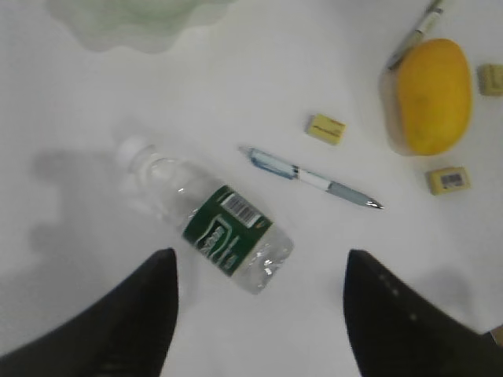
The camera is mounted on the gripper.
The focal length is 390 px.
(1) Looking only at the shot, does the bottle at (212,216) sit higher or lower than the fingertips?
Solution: higher
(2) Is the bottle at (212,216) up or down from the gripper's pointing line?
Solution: down
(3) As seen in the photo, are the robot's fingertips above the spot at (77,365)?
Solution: yes
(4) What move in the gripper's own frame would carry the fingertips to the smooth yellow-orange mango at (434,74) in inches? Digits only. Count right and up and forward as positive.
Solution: 6.3, 1.2, 10.3
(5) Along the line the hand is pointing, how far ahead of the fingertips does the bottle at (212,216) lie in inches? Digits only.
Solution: 6.9
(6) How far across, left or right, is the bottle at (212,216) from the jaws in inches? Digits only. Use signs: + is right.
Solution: -1.4
